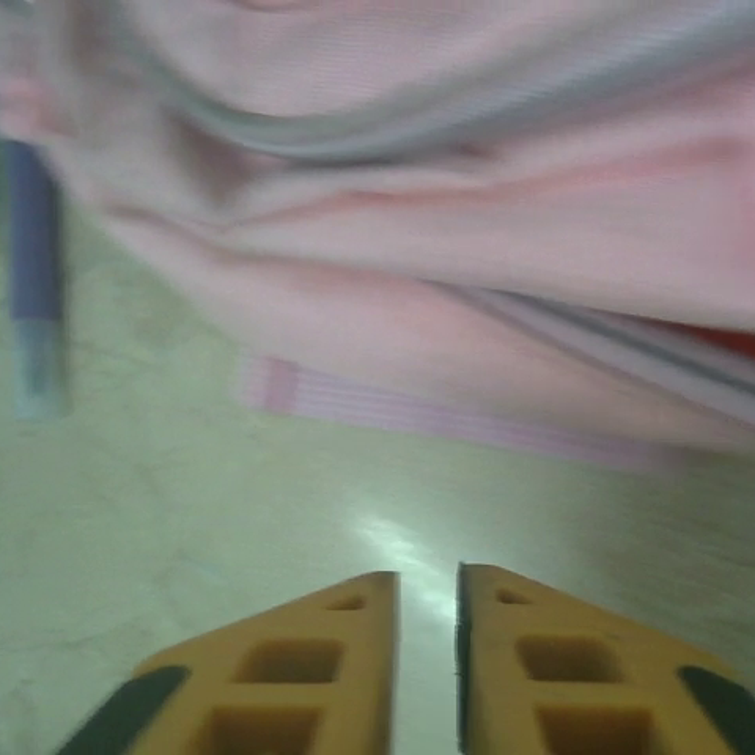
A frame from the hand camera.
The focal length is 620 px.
[INFO] Cam view up-or-down from the tool axis for the purple pen at (32, 252): up
[INFO] the purple pen at (32, 252) approach-axis distance ahead of gripper: 15.0 centimeters
[INFO] gripper tip distance to the pink strap at (449, 419): 5.0 centimeters
[INFO] the purple pen at (32, 252) left/right from fingers: 14.9 centimeters to the left
